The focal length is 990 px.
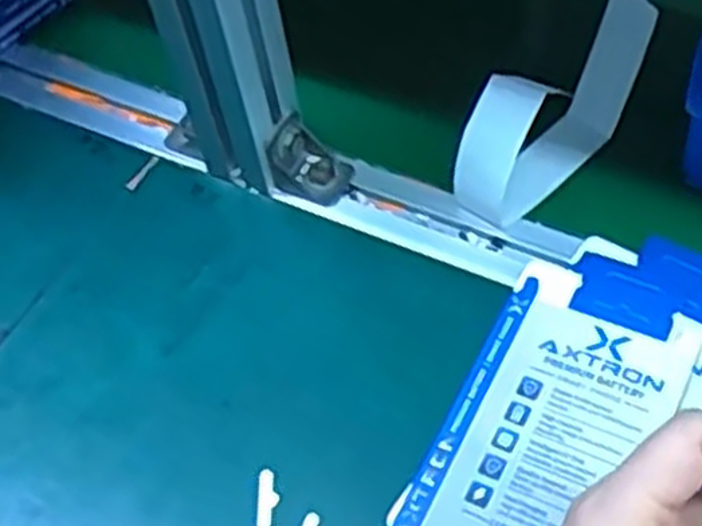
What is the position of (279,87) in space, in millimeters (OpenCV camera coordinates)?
(-34, -86, 493)

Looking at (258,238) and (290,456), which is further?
(258,238)

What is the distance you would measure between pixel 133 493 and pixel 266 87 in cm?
19.7

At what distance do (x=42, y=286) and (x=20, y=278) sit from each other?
0.013 metres

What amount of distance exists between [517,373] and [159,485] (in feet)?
0.532

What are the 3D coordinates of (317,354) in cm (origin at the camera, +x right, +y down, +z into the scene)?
(-1.5, 4.3, 46.6)

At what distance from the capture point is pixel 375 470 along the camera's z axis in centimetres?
42.1

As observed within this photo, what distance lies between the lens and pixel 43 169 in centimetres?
54.9

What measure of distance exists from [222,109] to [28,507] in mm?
200

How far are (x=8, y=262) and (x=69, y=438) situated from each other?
0.365 feet

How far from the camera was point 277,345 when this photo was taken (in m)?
0.469

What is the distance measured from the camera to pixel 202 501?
1.399 ft

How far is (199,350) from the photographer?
468mm

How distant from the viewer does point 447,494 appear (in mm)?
409

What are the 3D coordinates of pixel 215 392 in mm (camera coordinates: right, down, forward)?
(-60, 58, 453)

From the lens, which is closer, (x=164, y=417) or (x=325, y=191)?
(x=164, y=417)

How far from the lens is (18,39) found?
0.613 metres

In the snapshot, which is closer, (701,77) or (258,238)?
(701,77)

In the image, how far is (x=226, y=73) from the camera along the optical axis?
18.38 inches

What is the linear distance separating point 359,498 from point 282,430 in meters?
0.048

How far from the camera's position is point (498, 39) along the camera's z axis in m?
0.783
